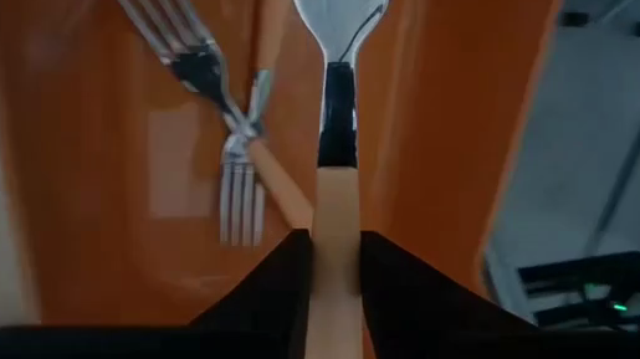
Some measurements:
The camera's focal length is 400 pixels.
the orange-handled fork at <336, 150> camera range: 10.0 cm
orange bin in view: yes
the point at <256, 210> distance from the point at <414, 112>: 11.1 cm
